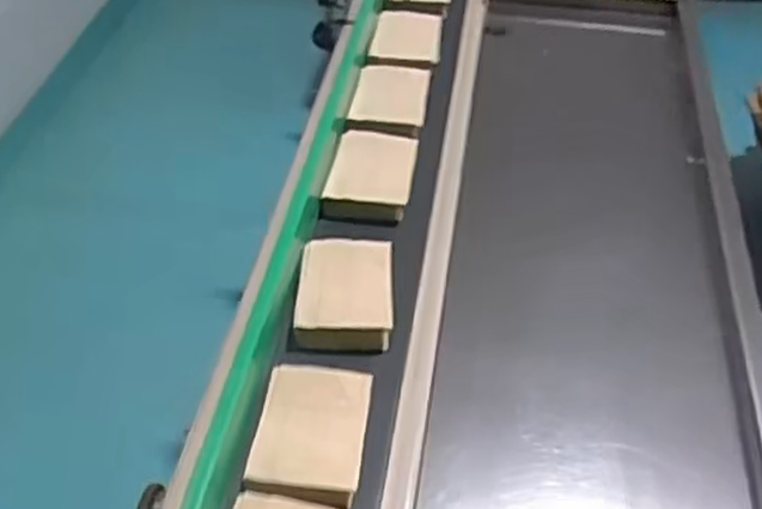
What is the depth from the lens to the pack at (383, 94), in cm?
87.3
